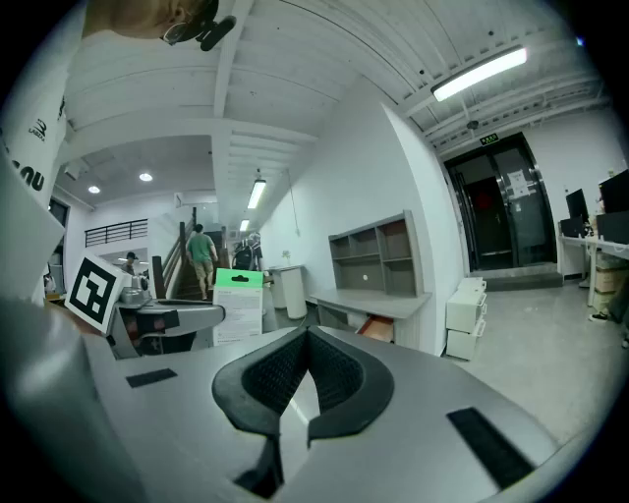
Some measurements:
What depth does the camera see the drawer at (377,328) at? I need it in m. Around 0.849 m.
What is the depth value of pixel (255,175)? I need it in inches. Around 100.1 in.
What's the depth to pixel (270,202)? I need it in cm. Around 342.9 cm.
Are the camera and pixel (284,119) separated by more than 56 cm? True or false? True.
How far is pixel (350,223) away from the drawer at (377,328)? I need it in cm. Around 101.3 cm.
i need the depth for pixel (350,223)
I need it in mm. Around 1485 mm.
